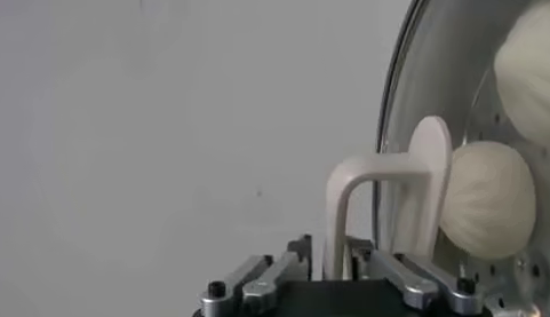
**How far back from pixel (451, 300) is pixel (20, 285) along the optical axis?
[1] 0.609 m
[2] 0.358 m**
[2] 0.358 m

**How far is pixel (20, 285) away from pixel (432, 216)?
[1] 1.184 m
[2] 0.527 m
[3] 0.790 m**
[2] 0.527 m

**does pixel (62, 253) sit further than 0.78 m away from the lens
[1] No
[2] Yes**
[1] No

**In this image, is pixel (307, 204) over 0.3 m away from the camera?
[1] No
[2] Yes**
[2] Yes

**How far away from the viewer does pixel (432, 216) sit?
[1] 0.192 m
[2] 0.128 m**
[1] 0.192 m

